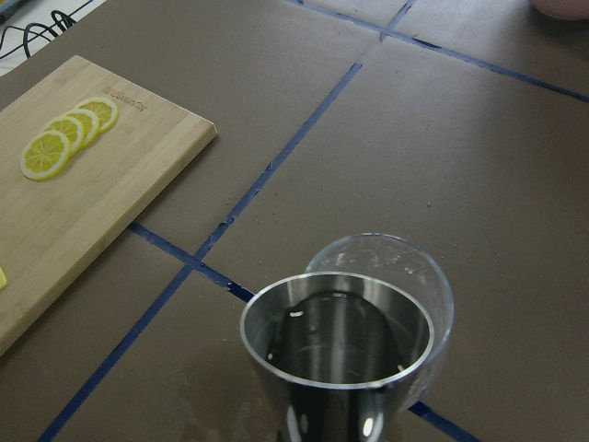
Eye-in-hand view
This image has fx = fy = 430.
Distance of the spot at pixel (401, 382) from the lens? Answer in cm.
19.1 cm.

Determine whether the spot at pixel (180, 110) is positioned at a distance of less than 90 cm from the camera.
Yes.

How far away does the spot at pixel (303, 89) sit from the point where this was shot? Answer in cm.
51.8 cm.

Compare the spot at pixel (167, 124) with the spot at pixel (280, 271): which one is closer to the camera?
The spot at pixel (280, 271).

